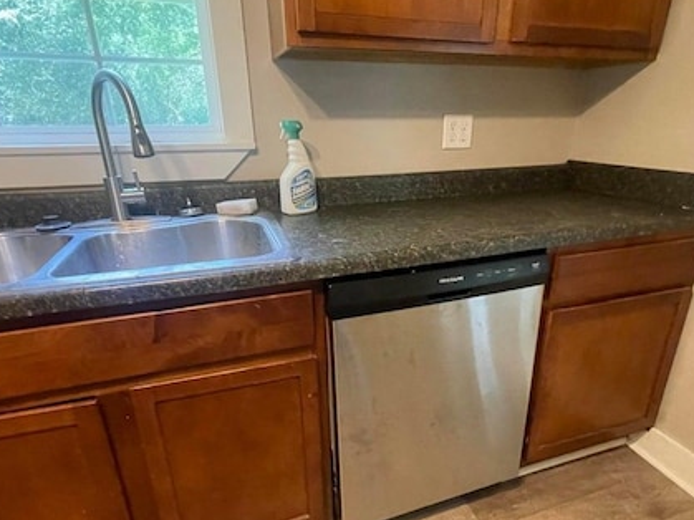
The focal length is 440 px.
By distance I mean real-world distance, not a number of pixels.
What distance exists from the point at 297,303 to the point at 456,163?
1002 mm

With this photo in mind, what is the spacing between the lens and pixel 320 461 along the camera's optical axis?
1.14 m

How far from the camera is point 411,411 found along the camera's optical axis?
3.78ft

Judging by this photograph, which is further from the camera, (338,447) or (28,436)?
(338,447)

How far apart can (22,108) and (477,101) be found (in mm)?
1458

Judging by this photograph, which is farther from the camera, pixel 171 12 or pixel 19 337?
pixel 171 12

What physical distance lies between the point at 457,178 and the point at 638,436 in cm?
121

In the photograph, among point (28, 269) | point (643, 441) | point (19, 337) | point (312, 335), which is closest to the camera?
point (19, 337)

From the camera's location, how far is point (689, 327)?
55.3 inches

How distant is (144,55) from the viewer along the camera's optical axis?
1.44m

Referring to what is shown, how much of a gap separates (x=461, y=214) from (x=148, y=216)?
98 cm

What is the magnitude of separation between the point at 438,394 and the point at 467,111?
1.05 meters

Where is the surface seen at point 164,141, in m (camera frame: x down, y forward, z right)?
(-0.36, 1.46, -0.56)

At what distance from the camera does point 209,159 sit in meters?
1.45

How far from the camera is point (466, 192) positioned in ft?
5.67

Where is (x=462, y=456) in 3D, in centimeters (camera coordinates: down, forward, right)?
(60, 127, 35)

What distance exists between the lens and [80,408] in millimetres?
913

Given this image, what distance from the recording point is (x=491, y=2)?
124cm

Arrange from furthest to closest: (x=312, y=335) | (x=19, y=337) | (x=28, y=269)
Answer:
(x=28, y=269) > (x=312, y=335) > (x=19, y=337)

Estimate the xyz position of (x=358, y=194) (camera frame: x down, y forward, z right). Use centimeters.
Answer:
(-23, 160, 5)

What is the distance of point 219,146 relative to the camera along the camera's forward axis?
4.75 feet

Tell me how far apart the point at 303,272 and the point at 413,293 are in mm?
273

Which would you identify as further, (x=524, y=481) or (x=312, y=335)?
(x=524, y=481)
